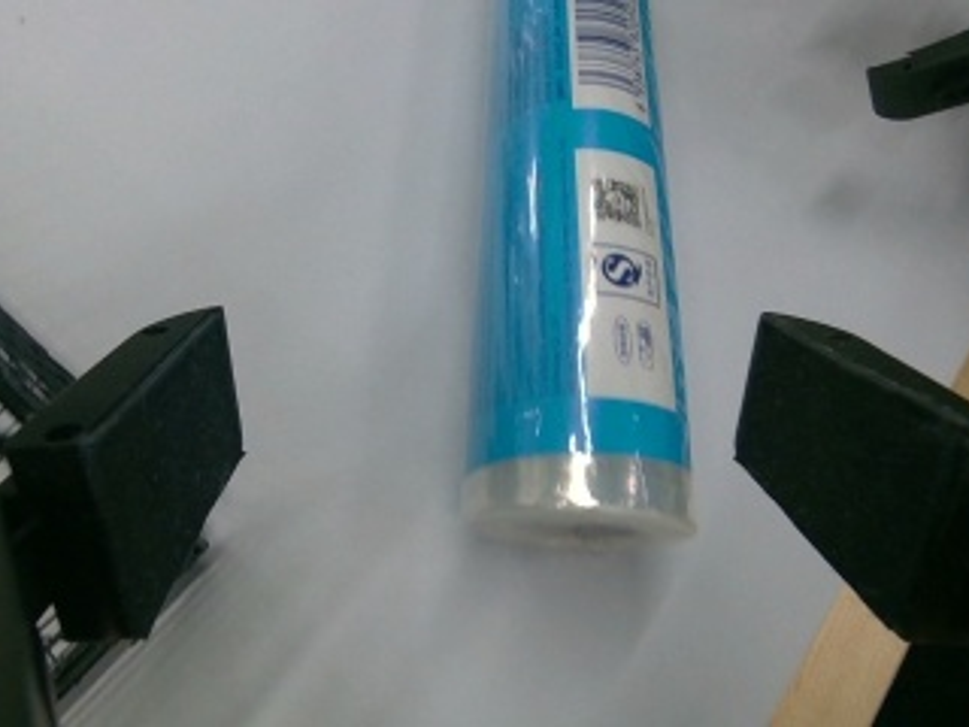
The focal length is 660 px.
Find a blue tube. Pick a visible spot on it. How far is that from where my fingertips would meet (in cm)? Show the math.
Where the fingertips would meet: pixel (504, 375), depth ≈ 11.2 cm
Blue tube: pixel (579, 286), depth ≈ 17.0 cm
Ahead = object depth - fingertip depth = 17.0 - 11.2 = 5.8 cm
Right of the fingertips ≈ 2.5 cm
Down from the fingertips ≈ -2.2 cm
Straight-line distance = √(ahead² + right² + down²) = √(5.8² + 2.5² + (-2.2)²) = 6.7 cm
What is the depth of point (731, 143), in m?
0.266
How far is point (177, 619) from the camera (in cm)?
18.5
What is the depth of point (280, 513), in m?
0.198
